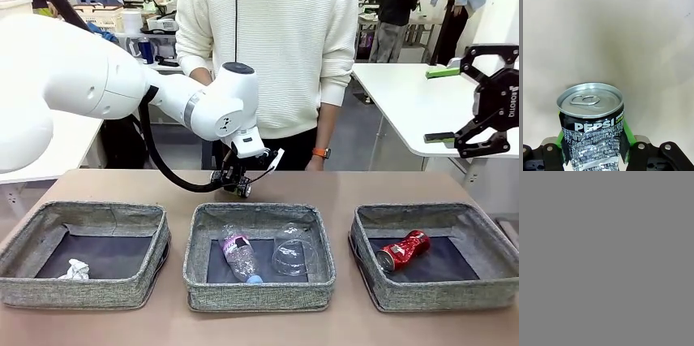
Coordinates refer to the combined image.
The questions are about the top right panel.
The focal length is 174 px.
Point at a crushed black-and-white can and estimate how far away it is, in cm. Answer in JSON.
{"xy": [591, 116], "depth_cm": 11.2}
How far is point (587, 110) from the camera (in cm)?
11.8
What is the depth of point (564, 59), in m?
0.146
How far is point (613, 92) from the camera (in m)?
0.141
